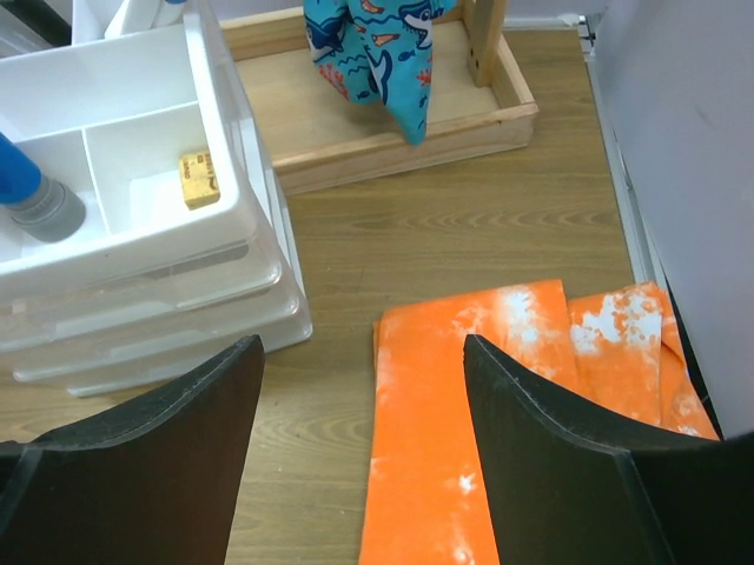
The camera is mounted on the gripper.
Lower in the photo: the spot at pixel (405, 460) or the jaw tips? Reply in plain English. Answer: The spot at pixel (405, 460) is lower in the photo.
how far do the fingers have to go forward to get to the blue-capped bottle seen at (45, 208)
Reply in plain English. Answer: The approach depth from the fingertips to the blue-capped bottle seen at (45, 208) is about 0.109 m.
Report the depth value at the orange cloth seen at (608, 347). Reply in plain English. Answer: From the viewpoint of this photo, the orange cloth seen at (608, 347) is 0.393 m away.
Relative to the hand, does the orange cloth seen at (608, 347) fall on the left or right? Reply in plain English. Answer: To line up with the orange cloth seen at (608, 347), the gripper must shift right.
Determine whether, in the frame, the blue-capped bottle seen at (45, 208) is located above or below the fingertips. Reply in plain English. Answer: The blue-capped bottle seen at (45, 208) appears above the fingertips in the frame.
